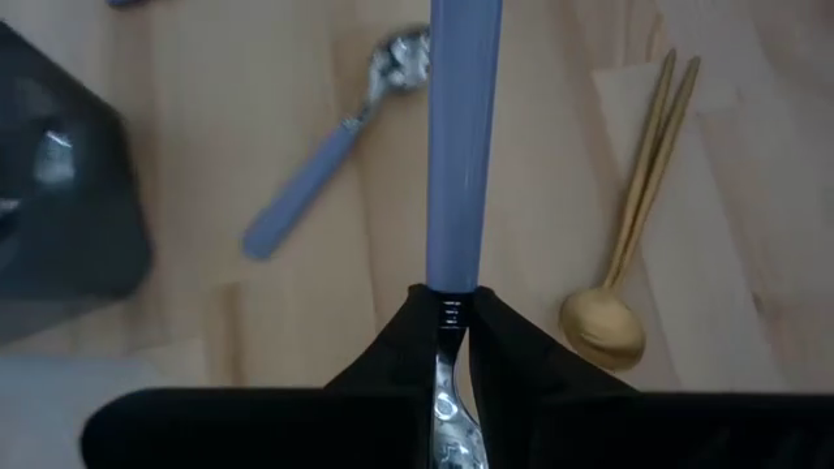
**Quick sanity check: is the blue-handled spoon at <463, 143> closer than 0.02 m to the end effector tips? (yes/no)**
No

